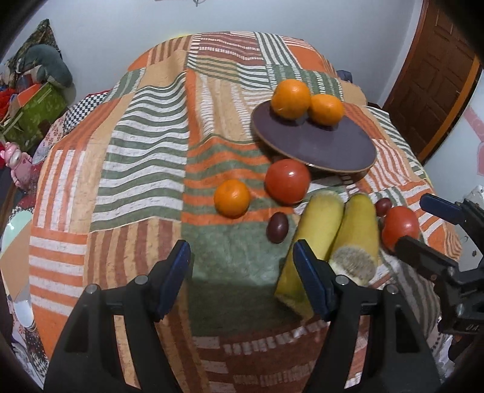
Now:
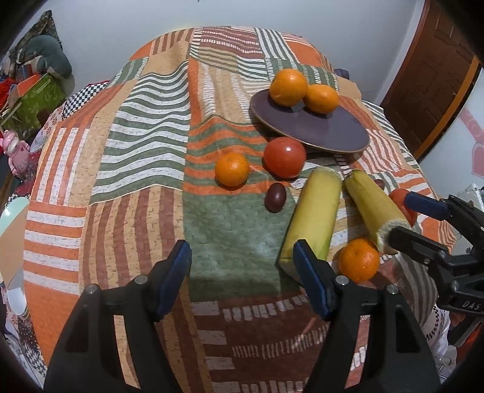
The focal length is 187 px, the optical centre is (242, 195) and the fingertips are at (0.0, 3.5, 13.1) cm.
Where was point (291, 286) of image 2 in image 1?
[291, 318]
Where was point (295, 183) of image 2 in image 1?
[299, 208]
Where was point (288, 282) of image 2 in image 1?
[287, 315]
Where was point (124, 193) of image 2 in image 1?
[123, 224]
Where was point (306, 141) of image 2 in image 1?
[310, 162]
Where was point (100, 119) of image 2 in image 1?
[96, 141]
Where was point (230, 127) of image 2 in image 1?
[230, 148]
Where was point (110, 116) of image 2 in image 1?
[106, 137]
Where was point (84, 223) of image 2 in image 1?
[86, 252]
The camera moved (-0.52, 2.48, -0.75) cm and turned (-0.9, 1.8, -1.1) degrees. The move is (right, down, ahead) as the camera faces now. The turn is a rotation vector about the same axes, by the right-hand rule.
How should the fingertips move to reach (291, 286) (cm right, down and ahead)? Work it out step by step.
Same point in image 1: (291, 318)
Lens distortion: too large to triangulate
Depth by eye ~ 12.6 cm
Right of the camera ~ 3.7 cm
Down from the camera ~ 6.9 cm
Offset = (right, down, depth) - fingertips = (3.7, 6.9, 12.6) - (0.0, 3.5, 13.1) = (3.7, 3.4, -0.5) cm
If I closed now, would that point be between the fingertips? no
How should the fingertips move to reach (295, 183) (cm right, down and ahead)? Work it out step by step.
Same point in image 1: (299, 208)
Lens distortion: small
Without the rotation = (299, 208) rotated by (0.9, -1.8, 1.1) degrees = (292, 206)
Disparity in y = 206 - 183 = 23 px
Pixels from centre = 206 - 195 = 11 px
Depth = (focal length * move down - pixels from centre * move ahead) / disparity = (187 * 2.48 - 11 * (-0.75)) / 23 = (463.76 - (-8.25)) / 23 = 472.01 / 23 = 20.5 cm
Right of the camera ~ 6.0 cm
Down from the camera ~ -1.3 cm
Offset = (right, down, depth) - fingertips = (6.0, -1.3, 20.5) - (0.0, 3.5, 13.1) = (6.0, -4.8, 7.4) cm
If I closed now, would that point be between the fingertips? no
